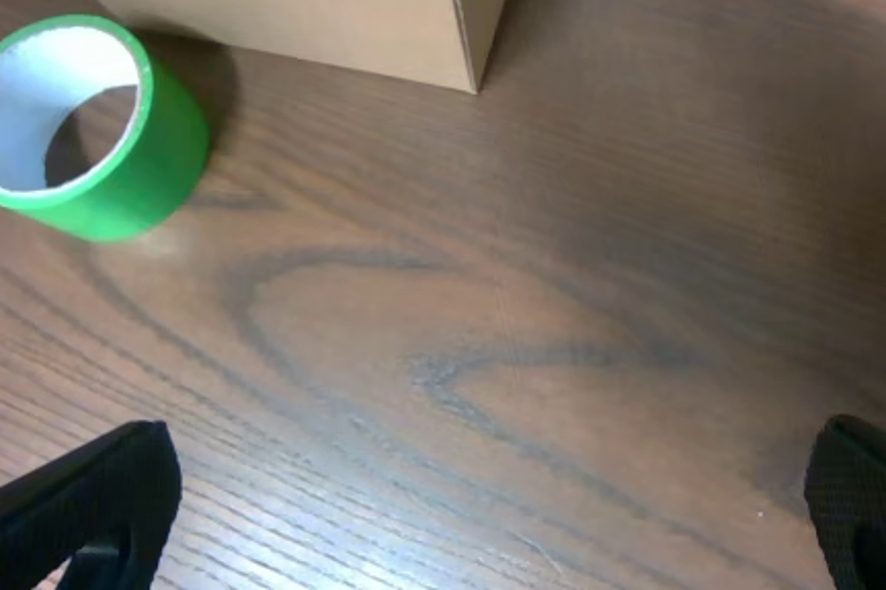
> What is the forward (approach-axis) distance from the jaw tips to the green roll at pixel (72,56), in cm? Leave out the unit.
23.4
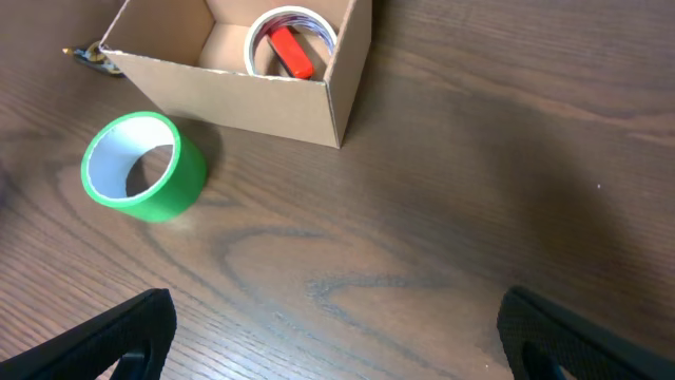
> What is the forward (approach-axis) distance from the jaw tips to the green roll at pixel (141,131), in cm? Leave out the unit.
23.9
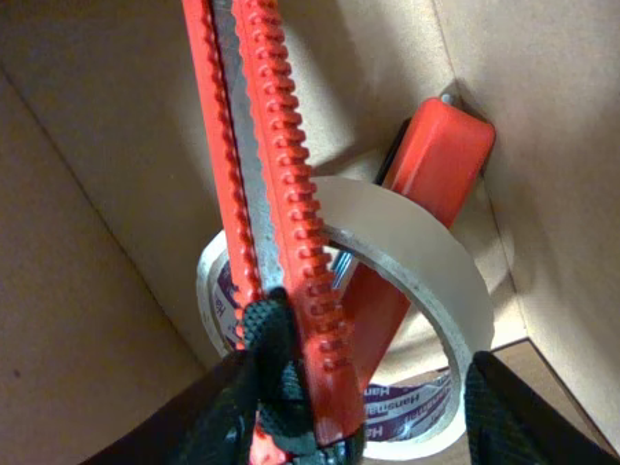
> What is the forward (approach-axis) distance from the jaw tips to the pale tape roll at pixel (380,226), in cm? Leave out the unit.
1.8
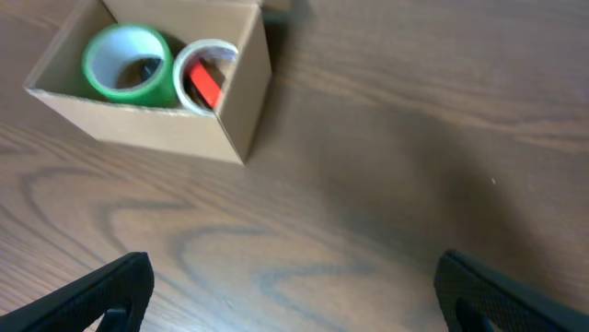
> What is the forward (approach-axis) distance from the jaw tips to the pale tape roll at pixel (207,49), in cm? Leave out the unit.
31.2
